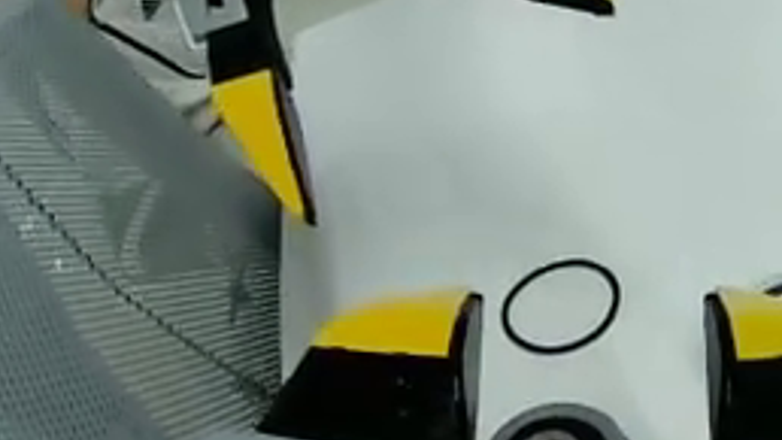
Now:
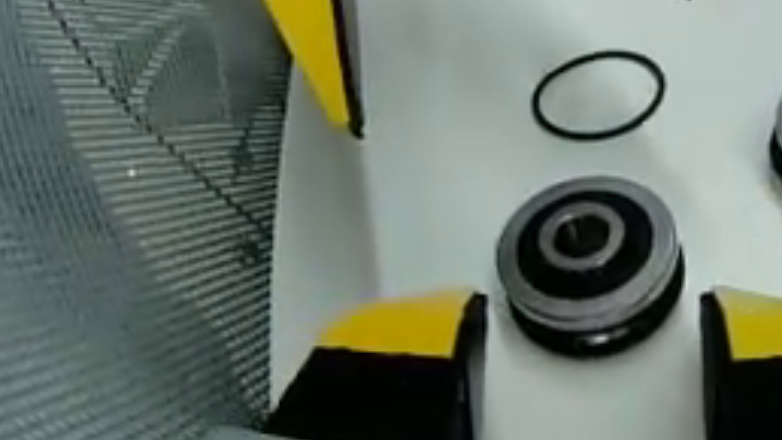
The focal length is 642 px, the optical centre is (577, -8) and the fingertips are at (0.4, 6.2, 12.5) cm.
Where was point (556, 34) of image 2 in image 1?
[510, 202]
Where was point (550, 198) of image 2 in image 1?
[520, 424]
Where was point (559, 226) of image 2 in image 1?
out of view
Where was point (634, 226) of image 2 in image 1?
out of view
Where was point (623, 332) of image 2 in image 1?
out of view
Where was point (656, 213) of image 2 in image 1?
[612, 437]
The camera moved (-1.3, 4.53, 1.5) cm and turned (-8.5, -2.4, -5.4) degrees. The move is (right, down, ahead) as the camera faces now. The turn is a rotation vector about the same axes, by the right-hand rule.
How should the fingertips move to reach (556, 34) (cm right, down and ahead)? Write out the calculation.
In image 1: (510, 202)
Lens distortion: too large to triangulate
Estimated depth: about 24.8 cm
Right of the camera = (x - centre x) * depth / focal length = (556 - 577) * 24.8 / 642 = -0.8 cm
Down from the camera = (y - centre y) * depth / focal length = (34 - (-8)) * 24.8 / 642 = 1.6 cm
From the fingertips = (right, down, depth) - fingertips = (-0.8, 1.6, 24.8) - (0.4, 6.2, 12.5) = (-1.2, -4.6, 12.3) cm
Would closing now pinch that exact spot? no
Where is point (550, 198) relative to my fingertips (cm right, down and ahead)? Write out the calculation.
In image 1: (520, 424)
Lens distortion: too large to triangulate
Estimated depth: about 15.2 cm
Right of the camera: about -0.7 cm
Down from the camera: about 5.1 cm
From the fingertips = (right, down, depth) - fingertips = (-0.7, 5.1, 15.2) - (0.4, 6.2, 12.5) = (-1.1, -1.1, 2.7) cm
Would closing now pinch that exact spot? no
